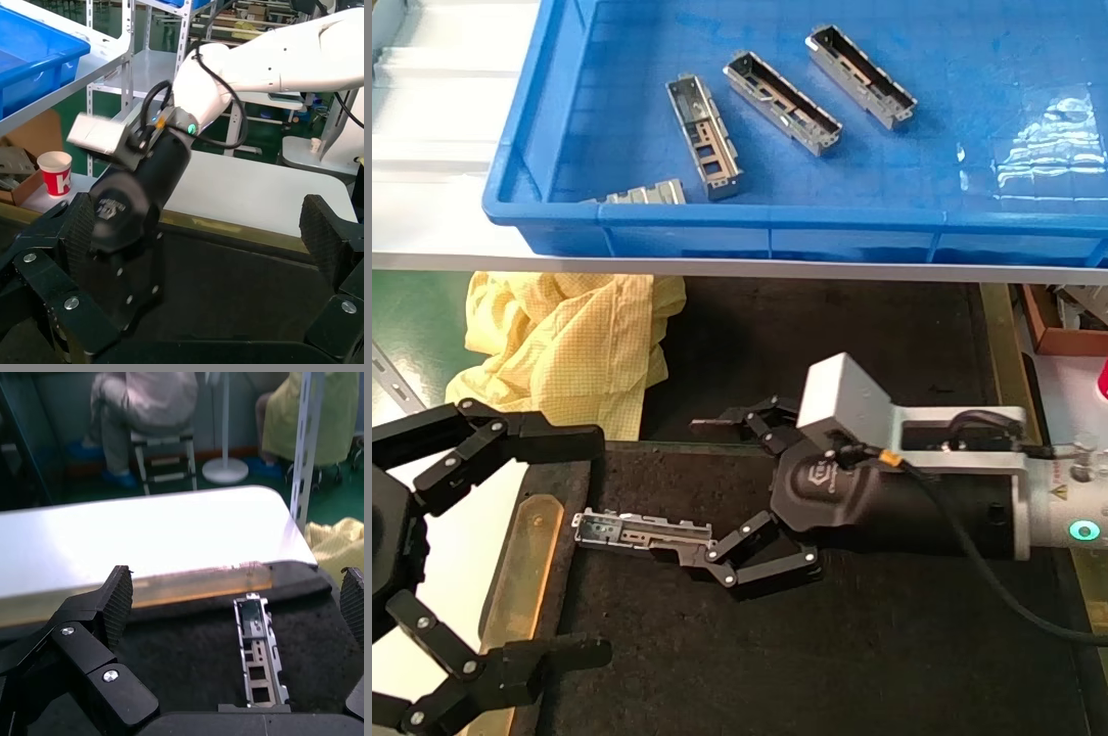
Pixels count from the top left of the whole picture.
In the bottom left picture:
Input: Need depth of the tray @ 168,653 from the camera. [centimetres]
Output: 32.8 centimetres
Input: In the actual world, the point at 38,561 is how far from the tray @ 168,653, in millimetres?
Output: 265 millimetres
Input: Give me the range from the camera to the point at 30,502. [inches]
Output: 72.4 inches
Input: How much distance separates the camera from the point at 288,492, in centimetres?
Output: 208.3 centimetres
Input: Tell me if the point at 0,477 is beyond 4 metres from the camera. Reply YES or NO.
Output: NO
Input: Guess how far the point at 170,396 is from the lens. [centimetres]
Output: 172.7 centimetres
